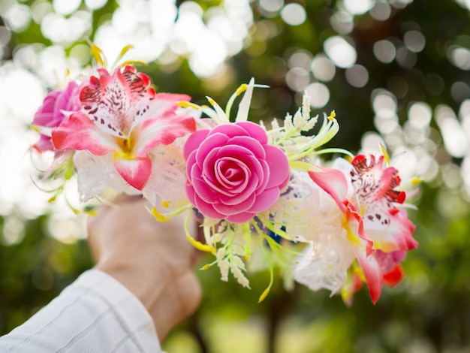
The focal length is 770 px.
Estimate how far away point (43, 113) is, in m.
0.37
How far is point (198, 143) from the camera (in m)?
0.33
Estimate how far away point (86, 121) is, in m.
0.33
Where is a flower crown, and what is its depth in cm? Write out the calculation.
Position in the image: (233, 178)
Endpoints: (41, 106), (414, 247)
Size in the image = √((414 - 41)² + (247 - 106)²) = 399 px
Physical size ≈ 17.6 cm
Distance from the camera = focal length · physical size / size in the image = 770 · 17.6 / 399 = 34.0 cm
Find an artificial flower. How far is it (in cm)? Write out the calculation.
Position in the image: (366, 222)
Endpoints: (360, 155), (374, 302)
Size in the image = √((374 - 360)² + (302 - 155)²) = 148 px
Physical size ≈ 6.8 cm
Distance from the camera = focal length · physical size / size in the image = 770 · 6.8 / 148 = 35.4 cm
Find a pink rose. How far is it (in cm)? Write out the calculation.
Position in the image: (233, 171)
Endpoints: (186, 163), (287, 180)
Size in the image = √((287 - 186)² + (180 - 163)²) = 102 px
Physical size ≈ 4.3 cm
Distance from the camera = focal length · physical size / size in the image = 770 · 4.3 / 102 = 32.5 cm
